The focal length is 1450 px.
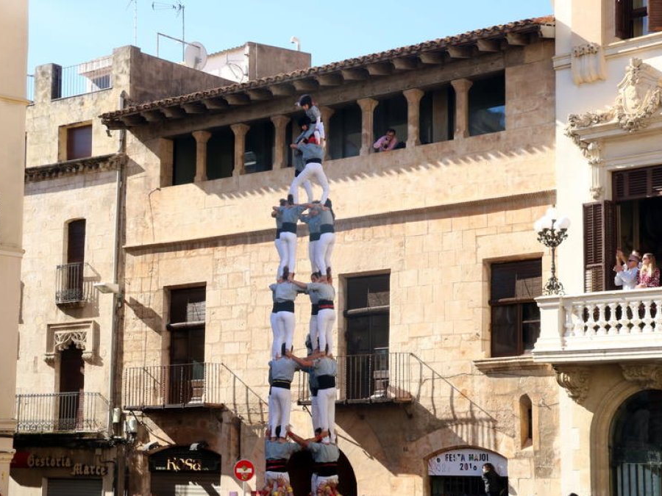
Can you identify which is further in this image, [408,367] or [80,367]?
[80,367]

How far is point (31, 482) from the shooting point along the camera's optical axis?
33986 mm

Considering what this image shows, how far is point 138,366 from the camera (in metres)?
32.5

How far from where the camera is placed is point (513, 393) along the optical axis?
86.9ft

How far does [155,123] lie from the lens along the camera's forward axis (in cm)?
3321

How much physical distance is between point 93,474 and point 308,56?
1341cm

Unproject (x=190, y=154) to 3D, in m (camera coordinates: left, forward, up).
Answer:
(3.21, 33.12, 2.14)

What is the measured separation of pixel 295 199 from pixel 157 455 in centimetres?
1043

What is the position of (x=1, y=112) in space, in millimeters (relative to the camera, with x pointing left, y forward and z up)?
(6472, 28351, 2661)

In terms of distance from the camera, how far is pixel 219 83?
121 ft

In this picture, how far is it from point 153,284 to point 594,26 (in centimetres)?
1203

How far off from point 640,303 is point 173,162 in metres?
13.1

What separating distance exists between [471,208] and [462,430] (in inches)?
166

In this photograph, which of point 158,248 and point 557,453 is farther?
point 158,248

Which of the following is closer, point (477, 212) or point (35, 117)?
point (477, 212)

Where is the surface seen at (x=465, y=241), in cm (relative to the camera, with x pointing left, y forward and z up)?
(-258, 2762, 13)

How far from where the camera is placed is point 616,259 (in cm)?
2537

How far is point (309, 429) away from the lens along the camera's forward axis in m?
29.6

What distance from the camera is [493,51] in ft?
89.7

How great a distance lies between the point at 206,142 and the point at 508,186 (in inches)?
324

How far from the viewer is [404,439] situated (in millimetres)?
27846
